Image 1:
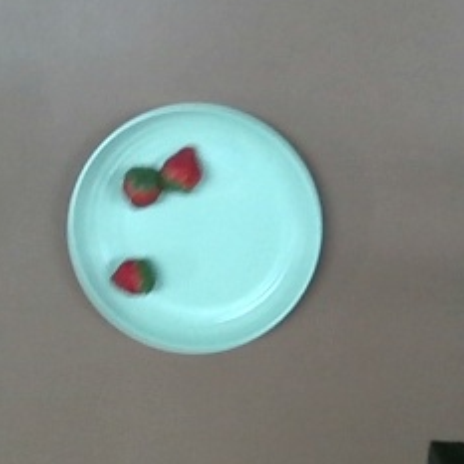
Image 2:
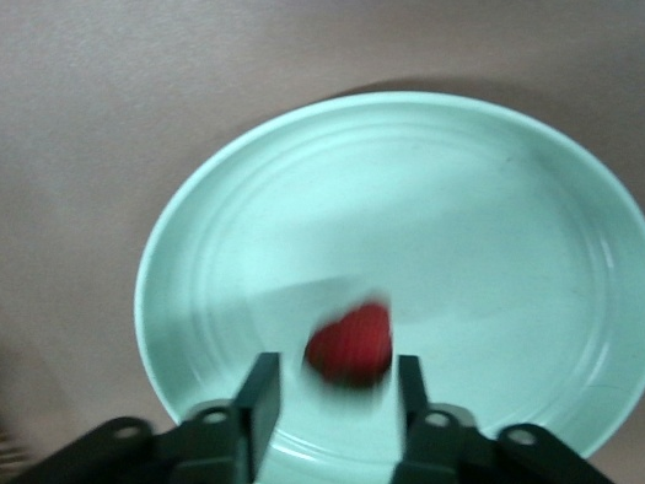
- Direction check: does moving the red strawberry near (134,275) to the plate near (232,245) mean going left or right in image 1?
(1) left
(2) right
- 2
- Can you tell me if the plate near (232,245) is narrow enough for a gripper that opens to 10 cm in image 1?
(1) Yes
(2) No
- 2
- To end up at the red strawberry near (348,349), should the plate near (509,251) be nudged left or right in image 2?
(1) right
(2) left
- 2
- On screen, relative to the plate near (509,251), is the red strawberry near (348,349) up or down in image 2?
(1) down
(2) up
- 1
